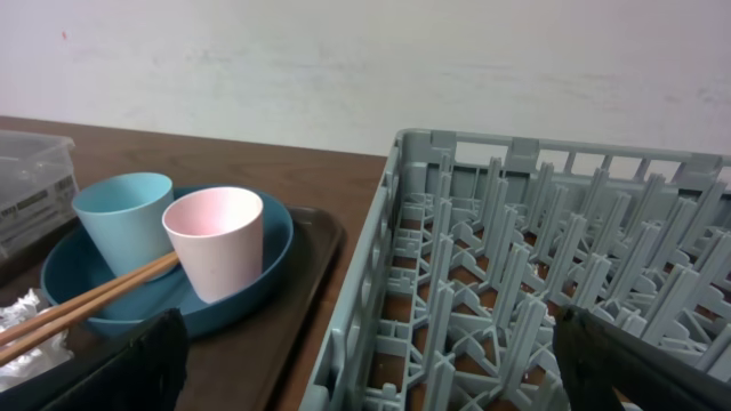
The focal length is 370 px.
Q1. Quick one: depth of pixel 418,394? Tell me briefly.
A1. The camera depth at pixel 418,394 is 25.5 cm.

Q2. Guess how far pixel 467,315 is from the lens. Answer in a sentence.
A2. In this image, the depth of pixel 467,315 is roughly 29.7 cm.

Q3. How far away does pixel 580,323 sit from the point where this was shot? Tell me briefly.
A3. The z-distance from the camera to pixel 580,323 is 8.4 cm.

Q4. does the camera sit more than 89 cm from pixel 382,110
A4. No

